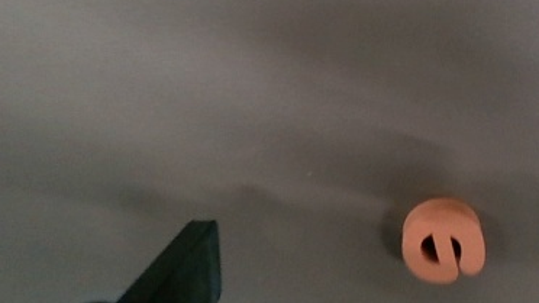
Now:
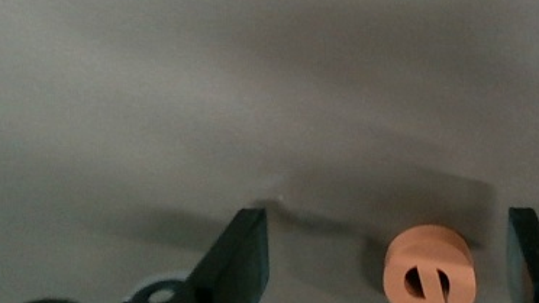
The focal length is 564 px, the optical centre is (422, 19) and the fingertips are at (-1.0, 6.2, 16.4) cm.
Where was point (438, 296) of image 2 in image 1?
[451, 262]
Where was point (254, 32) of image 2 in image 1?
[262, 22]
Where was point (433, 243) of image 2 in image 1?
[447, 214]
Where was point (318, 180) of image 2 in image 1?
[325, 154]
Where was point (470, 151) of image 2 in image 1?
[476, 130]
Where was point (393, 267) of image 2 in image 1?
[410, 235]
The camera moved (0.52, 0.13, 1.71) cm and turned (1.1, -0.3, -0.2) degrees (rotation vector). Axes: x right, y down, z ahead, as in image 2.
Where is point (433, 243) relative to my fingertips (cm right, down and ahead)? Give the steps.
In image 1: (447, 214)
Lens distortion: small
Corrected for the turn = (447, 214) rotated by (-1.1, 0.3, 0.2) degrees = (449, 226)
Parallax in y = 226 - 243 = -17 px
Pixels from centre = 226 - 19 = 207 px
Depth = (focal length * move down - pixels from centre * move ahead) / parallax = (564 * 0.13 - 207 * 1.71) / (-17) = (73.32 - 353.97) / (-17) = -280.65 / (-17) = 16.5 cm
Right of the camera = (x - centre x) * depth / focal length = (433 - 422) * 16.5 / 564 = 0.3 cm
Down from the camera = (y - centre y) * depth / focal length = (243 - 19) * 16.5 / 564 = 6.6 cm
Offset = (right, down, depth) - fingertips = (0.3, 6.6, 16.5) - (-1.0, 6.2, 16.4) = (1.3, 0.4, 0.1) cm
Is that point where the fingertips would close? yes
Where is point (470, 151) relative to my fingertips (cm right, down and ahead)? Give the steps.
In image 1: (476, 130)
Lens distortion: small
Corrected for the turn = (476, 130) rotated by (-1.1, 0.3, 0.2) degrees = (479, 142)
Parallax in x = 479 - 470 = 9 px, too small to triangulate
Depth: about 15.6 cm
Right of the camera = (x - centre x) * depth / focal length = (470 - 422) * 15.6 / 564 = 1.3 cm
Down from the camera = (y - centre y) * depth / focal length = (151 - 19) * 15.6 / 564 = 3.7 cm
Offset = (right, down, depth) - fingertips = (1.3, 3.7, 15.6) - (-1.0, 6.2, 16.4) = (2.3, -2.5, -0.8) cm
Is that point where the fingertips would close? no
